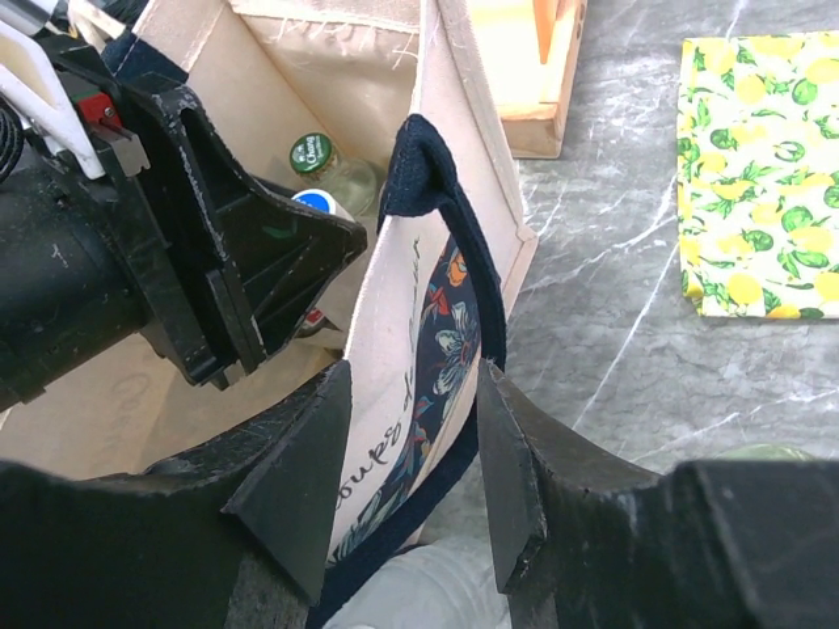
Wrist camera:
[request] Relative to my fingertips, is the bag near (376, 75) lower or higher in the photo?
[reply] Higher
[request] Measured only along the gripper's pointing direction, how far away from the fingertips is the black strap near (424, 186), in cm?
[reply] Roughly 6.0 centimetres
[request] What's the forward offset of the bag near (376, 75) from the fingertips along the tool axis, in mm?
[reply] Roughly 181 millimetres
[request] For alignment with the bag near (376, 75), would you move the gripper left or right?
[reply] Left
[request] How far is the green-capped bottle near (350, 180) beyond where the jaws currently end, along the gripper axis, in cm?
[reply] Roughly 18.0 centimetres
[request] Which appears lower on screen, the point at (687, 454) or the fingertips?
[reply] The point at (687, 454)
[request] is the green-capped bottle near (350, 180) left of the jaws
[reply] Yep
